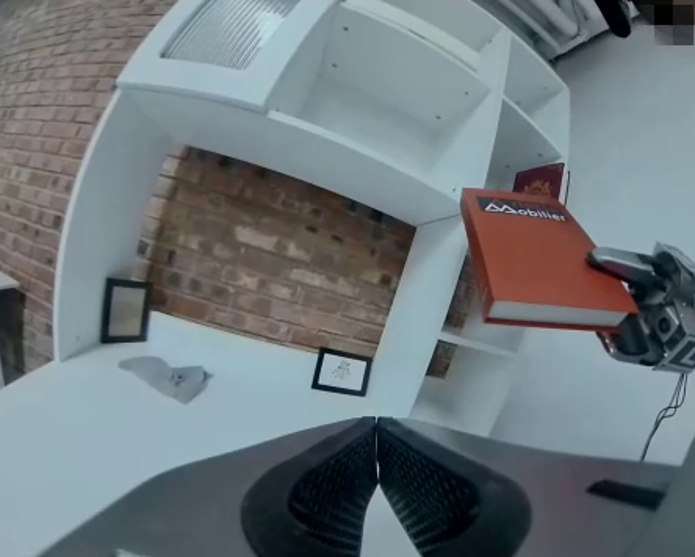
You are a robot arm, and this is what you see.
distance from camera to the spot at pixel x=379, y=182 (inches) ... 18
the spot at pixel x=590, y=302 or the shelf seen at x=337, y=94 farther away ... shelf seen at x=337, y=94
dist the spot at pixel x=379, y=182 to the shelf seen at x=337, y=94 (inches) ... 14
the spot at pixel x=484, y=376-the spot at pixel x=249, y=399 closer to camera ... spot at pixel x=249, y=399
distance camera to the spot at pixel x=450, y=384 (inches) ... 26
